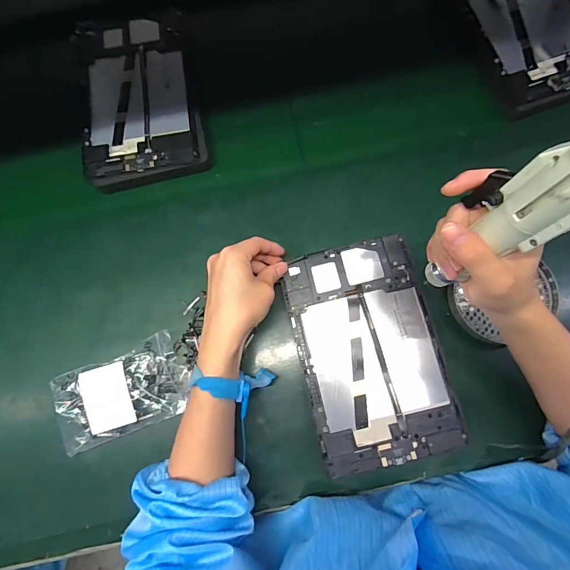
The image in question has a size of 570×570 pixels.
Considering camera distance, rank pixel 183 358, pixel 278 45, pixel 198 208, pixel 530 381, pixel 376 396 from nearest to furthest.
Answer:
pixel 530 381
pixel 376 396
pixel 183 358
pixel 198 208
pixel 278 45

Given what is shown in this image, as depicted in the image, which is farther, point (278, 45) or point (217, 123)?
point (278, 45)

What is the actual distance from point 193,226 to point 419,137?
32.4 cm

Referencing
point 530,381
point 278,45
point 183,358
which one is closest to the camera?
point 530,381

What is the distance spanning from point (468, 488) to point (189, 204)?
46.0 centimetres

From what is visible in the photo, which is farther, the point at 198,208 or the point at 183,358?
the point at 198,208

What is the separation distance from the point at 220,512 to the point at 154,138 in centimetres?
44.0

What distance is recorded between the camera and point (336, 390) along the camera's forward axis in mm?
390

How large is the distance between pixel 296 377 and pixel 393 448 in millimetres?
127

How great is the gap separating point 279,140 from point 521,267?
357mm

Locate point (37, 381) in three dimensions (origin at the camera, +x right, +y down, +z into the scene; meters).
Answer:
(-0.302, 0.118, 0.445)

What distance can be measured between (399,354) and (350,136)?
0.30 metres

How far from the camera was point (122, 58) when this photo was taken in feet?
1.67

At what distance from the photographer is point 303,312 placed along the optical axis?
0.41 meters

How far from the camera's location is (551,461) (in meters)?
0.36

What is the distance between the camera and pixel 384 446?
37.5 cm

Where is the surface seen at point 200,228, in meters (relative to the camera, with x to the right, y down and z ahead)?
(-0.110, -0.074, 0.472)

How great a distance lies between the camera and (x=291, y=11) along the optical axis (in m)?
0.59

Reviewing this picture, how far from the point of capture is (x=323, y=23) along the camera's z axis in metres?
0.59

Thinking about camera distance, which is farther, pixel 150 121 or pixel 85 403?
pixel 150 121

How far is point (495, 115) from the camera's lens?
1.558ft

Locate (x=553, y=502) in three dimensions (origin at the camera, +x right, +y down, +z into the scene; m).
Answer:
(0.235, 0.191, 0.312)

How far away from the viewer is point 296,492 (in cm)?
39.2
